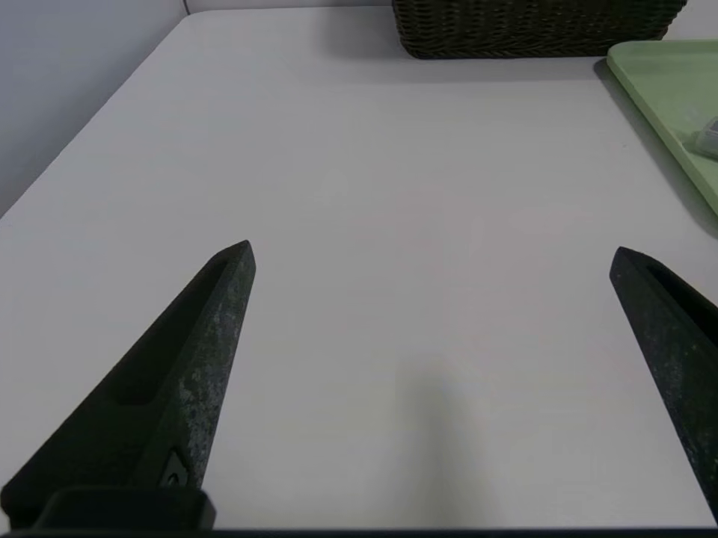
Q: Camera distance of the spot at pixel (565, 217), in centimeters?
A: The spot at pixel (565, 217) sits 26.8 centimeters from the camera.
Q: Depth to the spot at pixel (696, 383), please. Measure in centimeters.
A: The range from the camera to the spot at pixel (696, 383) is 8.3 centimeters.
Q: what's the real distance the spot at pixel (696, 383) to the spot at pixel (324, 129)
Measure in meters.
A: The 3D distance between the spot at pixel (696, 383) and the spot at pixel (324, 129) comes to 0.315 meters.
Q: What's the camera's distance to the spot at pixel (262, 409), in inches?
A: Relative to the camera, the spot at pixel (262, 409) sits at a depth of 7.9 inches.
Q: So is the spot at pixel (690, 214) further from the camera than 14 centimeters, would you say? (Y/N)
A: Y
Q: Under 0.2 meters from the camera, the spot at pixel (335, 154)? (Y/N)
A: N
